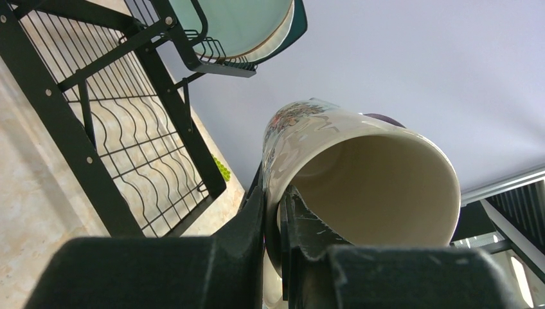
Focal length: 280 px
(1) Roughly how far is the mug seen at (360, 174) from pixel (180, 83) in the actual scene in centimetres? Roughly is fine. Answer in JSON.
Solution: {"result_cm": 51}
(2) What depth would a depth sensor at the camera report for pixel (36, 26) in centimetres? Roughly is fine. Answer in JSON.
Solution: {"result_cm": 43}
(3) The mug seen at (360, 174) is how far from the camera in centimetres? Roughly is fine. Answer in JSON.
Solution: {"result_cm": 19}
